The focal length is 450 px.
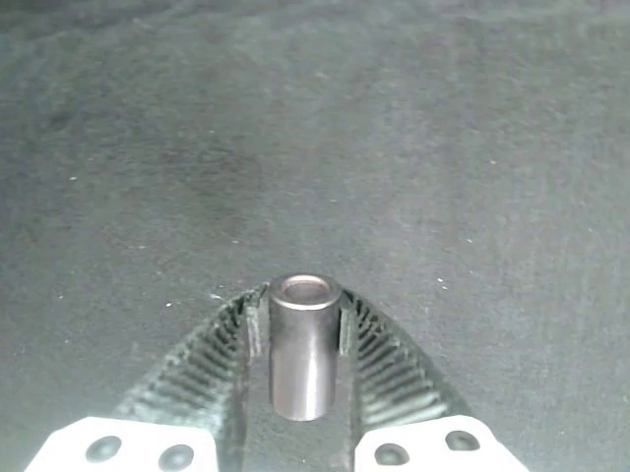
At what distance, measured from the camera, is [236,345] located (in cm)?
10.4

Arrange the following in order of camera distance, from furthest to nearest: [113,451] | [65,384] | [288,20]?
[65,384], [288,20], [113,451]

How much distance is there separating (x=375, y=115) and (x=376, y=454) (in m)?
0.120

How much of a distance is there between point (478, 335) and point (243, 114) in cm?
13.3

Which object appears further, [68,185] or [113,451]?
[68,185]

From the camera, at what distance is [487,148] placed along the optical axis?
16.7 centimetres

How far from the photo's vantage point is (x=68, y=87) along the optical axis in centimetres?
16.1

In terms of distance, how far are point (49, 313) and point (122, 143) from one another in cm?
8.2

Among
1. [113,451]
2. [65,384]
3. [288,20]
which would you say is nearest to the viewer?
[113,451]

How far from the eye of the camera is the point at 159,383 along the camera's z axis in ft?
0.291

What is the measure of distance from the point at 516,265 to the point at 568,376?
60mm

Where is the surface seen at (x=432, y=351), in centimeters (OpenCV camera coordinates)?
(5.3, 5.3, 19.4)

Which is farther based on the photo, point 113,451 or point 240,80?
point 240,80

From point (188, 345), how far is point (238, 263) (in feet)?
0.270

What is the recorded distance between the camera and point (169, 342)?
0.635 feet

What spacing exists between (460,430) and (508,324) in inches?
4.92

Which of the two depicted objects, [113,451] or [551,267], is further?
[551,267]

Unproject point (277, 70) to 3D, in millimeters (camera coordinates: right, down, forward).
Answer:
(-11, -56, 158)

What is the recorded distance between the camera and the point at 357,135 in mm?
165

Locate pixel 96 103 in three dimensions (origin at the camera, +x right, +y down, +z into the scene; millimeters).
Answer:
(-77, -45, 162)

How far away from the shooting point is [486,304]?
7.35 inches

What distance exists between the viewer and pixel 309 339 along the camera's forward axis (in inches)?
4.65

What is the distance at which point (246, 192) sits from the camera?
0.566 ft
